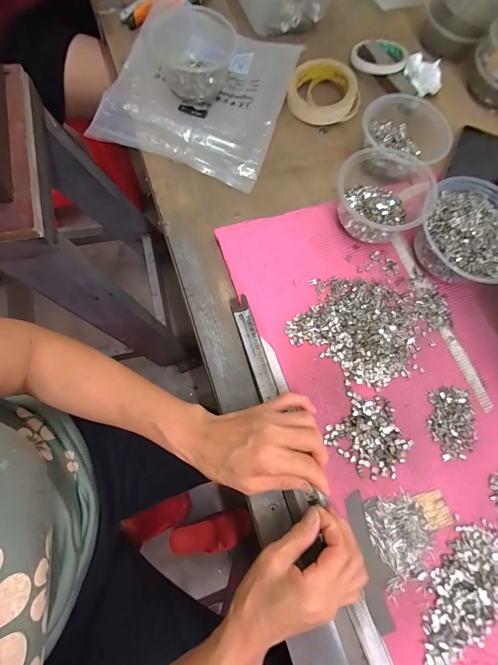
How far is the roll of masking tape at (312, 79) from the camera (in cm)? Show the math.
Edges: (286, 94), (359, 95)
Actual size ≈ 10.8 cm
Size in pixels = √((359 - 286)² + (95 - 94)²) = 73 px
Focal length ≈ 330 px
Depth = focal length × actual size / size in pixels = 330 × 10.8 / 73 = 48.8 cm
